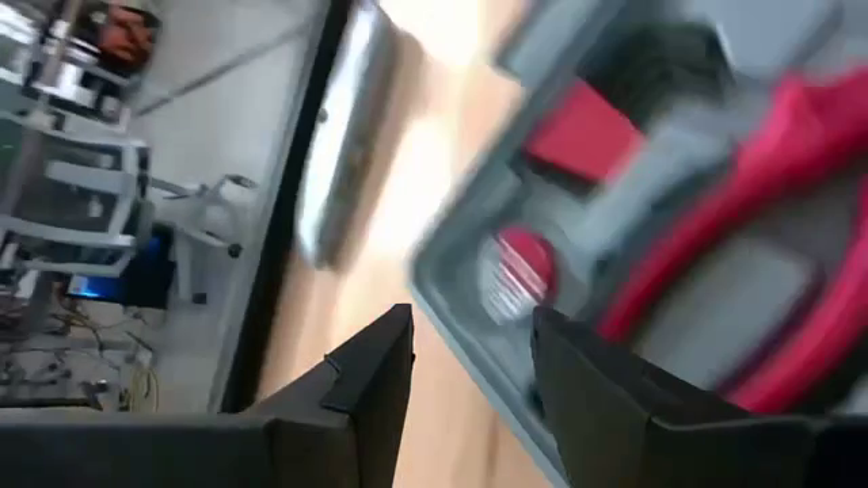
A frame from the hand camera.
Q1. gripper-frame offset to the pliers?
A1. 0.07 m to the right, 0.04 m up, 0.00 m forward

